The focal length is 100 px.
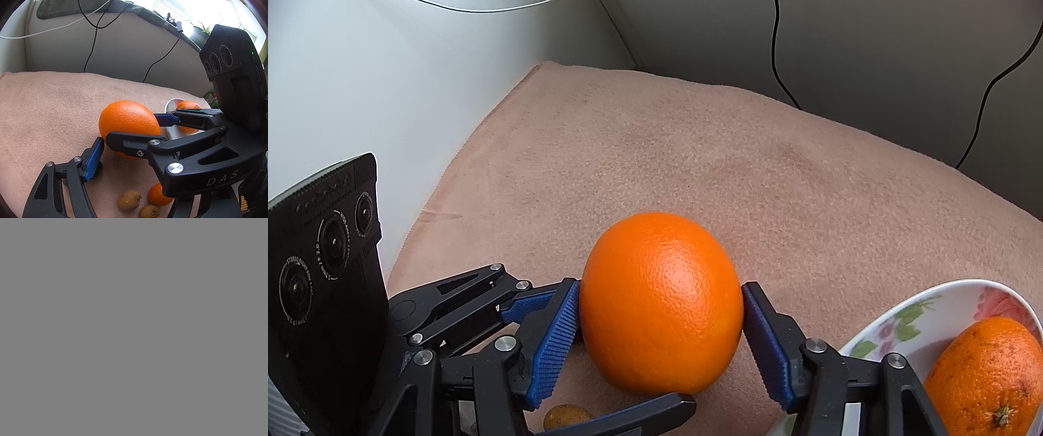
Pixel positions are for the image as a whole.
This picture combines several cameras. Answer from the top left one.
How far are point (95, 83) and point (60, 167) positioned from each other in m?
0.168

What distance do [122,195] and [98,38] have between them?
362mm

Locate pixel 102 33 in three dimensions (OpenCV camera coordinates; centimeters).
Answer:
(-8.8, -23.1, 23.1)

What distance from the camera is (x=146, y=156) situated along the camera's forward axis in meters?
0.064

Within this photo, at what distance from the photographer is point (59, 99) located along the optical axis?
140 mm

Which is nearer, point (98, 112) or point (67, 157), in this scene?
point (67, 157)

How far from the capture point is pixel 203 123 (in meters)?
0.098

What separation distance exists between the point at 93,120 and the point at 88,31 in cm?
26.2

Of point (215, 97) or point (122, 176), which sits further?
point (215, 97)

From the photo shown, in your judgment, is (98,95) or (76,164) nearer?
(76,164)

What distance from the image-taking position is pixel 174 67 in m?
0.417

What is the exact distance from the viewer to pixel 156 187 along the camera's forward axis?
0.107 m

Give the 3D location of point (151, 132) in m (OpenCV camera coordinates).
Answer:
(0.019, 0.020, 0.098)

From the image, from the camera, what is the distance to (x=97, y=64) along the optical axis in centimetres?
31.5

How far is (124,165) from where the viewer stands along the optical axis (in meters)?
0.128

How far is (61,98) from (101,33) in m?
0.227

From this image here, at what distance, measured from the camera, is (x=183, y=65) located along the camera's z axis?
41.4 centimetres
